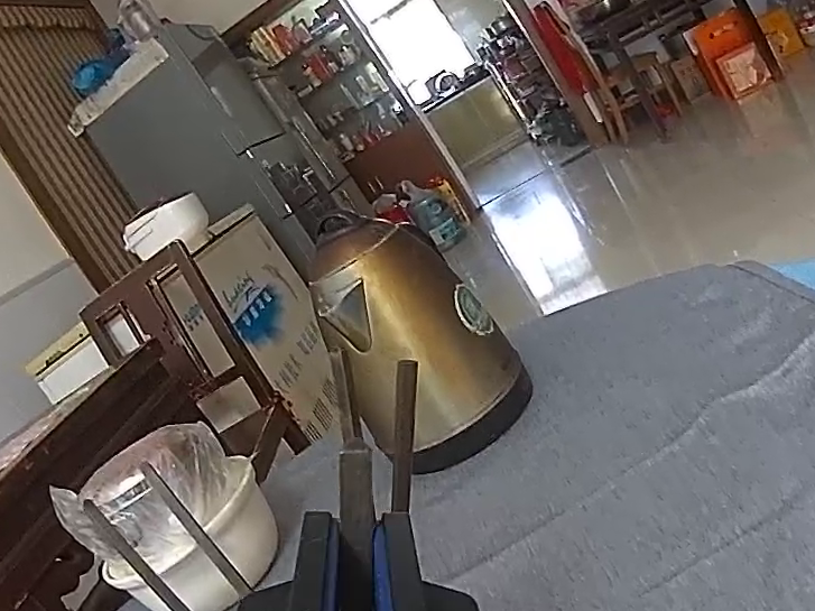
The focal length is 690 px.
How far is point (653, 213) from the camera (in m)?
2.322
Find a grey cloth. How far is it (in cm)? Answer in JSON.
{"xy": [743, 501], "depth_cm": 30.8}
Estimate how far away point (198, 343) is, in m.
1.585
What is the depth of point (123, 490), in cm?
51.5
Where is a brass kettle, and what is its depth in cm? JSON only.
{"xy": [389, 299], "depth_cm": 51.0}
